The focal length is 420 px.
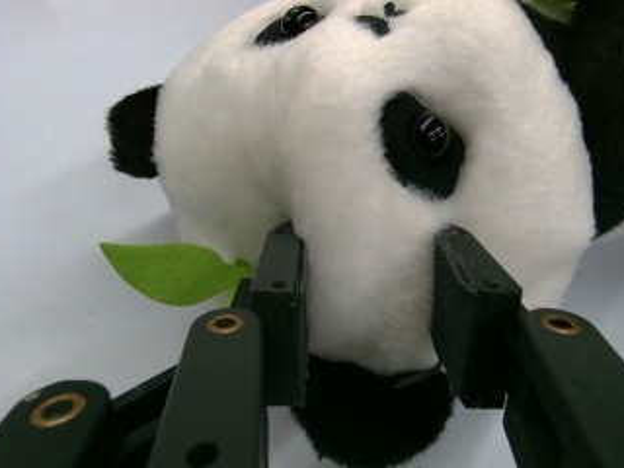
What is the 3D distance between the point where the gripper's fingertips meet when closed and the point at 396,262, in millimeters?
26

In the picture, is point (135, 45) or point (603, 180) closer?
point (603, 180)

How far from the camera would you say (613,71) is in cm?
8.7

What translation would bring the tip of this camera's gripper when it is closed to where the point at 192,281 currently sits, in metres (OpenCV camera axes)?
(-0.049, 0.007, 0.008)

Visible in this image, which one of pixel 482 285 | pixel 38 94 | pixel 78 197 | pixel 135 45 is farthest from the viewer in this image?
pixel 135 45

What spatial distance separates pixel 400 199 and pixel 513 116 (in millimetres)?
27

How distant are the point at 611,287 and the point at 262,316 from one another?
0.662ft

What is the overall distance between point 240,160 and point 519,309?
2.59 inches

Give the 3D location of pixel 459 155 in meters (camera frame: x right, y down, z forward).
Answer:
(0.031, -0.016, 0.086)

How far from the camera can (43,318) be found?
146mm

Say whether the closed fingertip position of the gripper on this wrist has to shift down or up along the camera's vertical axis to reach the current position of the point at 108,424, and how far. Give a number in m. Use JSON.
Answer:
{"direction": "down", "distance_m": 0.019}

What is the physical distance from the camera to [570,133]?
0.083 m

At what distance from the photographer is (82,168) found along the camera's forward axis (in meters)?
0.186

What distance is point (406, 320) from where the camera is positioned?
0.295 feet

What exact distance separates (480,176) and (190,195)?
74 mm

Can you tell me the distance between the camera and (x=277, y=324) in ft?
0.237

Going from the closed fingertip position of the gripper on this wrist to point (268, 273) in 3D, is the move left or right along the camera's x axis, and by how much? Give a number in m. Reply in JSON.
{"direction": "left", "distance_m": 0.023}

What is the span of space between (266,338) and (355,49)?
0.199 ft

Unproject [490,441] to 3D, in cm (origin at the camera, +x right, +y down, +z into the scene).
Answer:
(6.3, 7.3, 14.6)

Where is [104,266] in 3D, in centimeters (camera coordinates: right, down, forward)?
(-7.8, 1.2, 16.1)

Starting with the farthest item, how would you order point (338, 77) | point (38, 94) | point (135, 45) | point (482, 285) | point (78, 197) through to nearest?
point (135, 45)
point (38, 94)
point (78, 197)
point (338, 77)
point (482, 285)

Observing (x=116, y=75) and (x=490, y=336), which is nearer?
(x=490, y=336)

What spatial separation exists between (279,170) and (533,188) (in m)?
0.053

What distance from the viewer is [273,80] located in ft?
0.286

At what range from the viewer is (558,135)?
8.2cm

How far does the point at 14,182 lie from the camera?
17.6 centimetres

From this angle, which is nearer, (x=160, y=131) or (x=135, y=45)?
(x=160, y=131)
